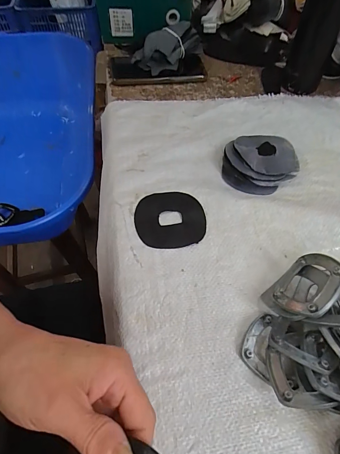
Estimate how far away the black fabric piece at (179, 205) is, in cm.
34.7
